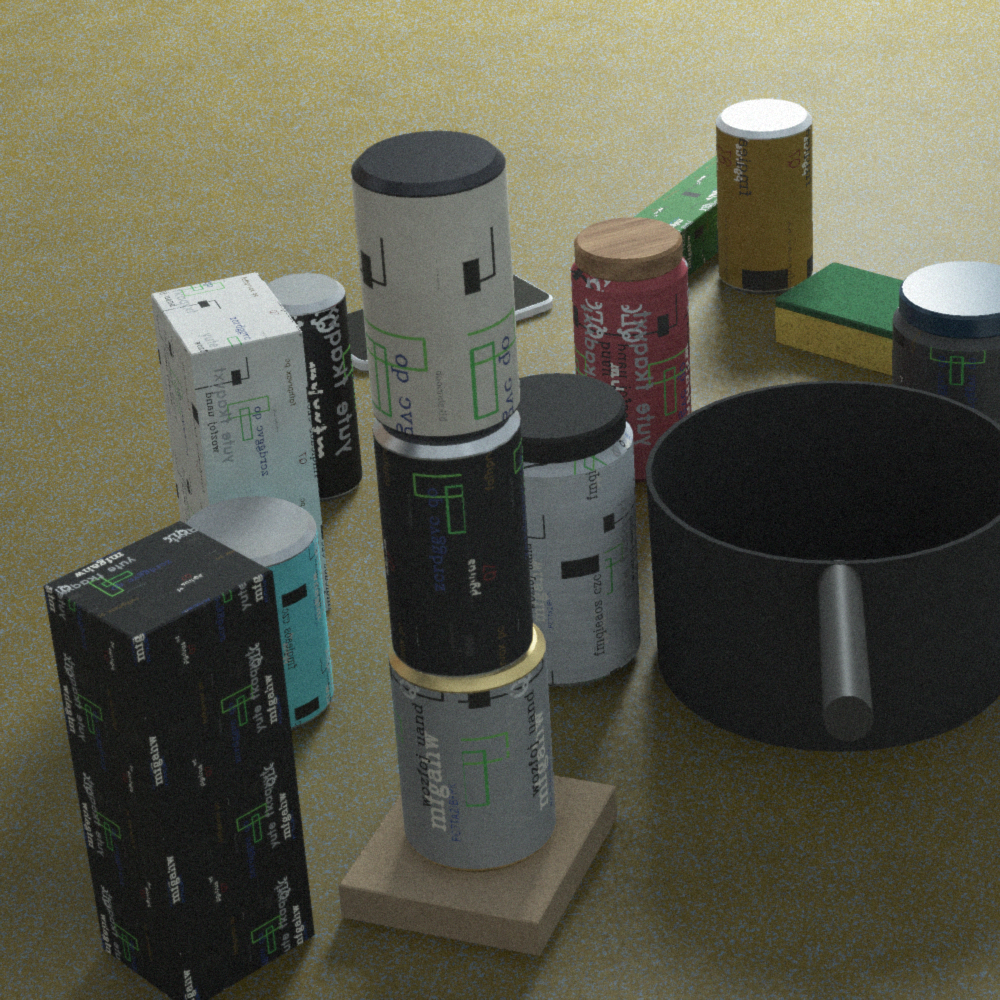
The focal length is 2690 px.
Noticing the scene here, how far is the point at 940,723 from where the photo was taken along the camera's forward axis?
1.395 metres

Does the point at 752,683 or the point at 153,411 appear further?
the point at 153,411

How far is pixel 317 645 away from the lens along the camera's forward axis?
56.05 inches

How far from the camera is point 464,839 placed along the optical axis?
1272mm

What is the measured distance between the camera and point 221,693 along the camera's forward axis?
3.890 feet

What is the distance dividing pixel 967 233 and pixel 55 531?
71.4cm

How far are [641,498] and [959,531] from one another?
21.6 centimetres

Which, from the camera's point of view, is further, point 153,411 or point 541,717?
point 153,411

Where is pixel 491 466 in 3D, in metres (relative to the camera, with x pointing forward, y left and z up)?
(1.179, 0.004, 0.015)

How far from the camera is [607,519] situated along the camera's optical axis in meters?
1.410

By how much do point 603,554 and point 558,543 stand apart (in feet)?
0.090

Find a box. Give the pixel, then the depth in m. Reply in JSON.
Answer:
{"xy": [183, 759], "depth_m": 1.183}

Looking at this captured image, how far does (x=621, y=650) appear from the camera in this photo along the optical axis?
4.775ft

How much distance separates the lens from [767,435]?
1512 mm

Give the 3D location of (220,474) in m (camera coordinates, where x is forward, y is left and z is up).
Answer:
(1.475, 0.153, 0.014)

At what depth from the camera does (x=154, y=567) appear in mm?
1190

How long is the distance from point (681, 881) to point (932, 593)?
195mm

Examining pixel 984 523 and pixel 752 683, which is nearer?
pixel 752 683
